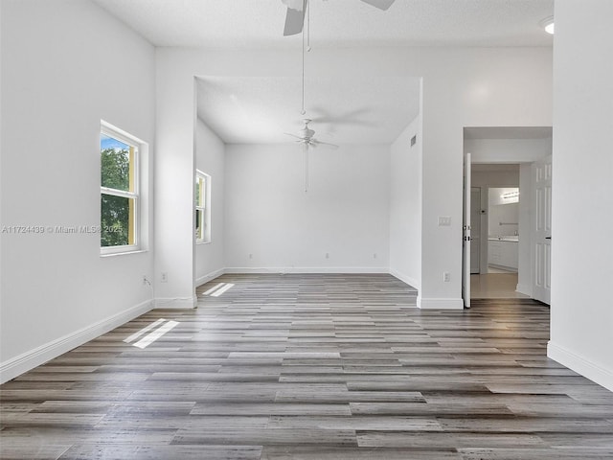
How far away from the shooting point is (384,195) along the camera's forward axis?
8906 mm

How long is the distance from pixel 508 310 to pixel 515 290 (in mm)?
1882

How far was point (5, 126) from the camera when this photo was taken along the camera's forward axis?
2.51 metres

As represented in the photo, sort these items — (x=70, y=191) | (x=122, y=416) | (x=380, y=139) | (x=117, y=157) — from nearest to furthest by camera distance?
(x=122, y=416)
(x=70, y=191)
(x=117, y=157)
(x=380, y=139)

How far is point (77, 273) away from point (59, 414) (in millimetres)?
1525

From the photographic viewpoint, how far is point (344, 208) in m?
8.91

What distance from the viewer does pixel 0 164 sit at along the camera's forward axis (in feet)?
8.09

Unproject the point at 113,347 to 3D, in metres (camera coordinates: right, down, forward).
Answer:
(-1.67, 1.02, 3.27)

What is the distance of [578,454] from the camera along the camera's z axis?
5.61 ft

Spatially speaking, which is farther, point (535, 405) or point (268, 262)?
point (268, 262)

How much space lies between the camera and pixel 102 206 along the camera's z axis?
12.8 feet

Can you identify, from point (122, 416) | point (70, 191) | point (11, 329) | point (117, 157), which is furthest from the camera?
point (117, 157)

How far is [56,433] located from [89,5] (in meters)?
3.64

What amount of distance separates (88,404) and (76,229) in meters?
1.68

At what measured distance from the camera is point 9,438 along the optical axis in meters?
1.82

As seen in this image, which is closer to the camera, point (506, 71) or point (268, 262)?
point (506, 71)

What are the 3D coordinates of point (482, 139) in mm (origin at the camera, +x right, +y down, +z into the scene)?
(2569, -1323, 5516)

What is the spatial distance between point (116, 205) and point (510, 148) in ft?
17.8

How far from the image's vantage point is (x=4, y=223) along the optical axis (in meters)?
2.51

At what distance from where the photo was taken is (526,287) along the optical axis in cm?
612

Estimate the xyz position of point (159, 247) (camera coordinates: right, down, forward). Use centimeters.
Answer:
(-189, 23, 486)

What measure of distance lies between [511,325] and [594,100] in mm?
2420

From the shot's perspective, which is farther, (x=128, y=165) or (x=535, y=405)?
(x=128, y=165)
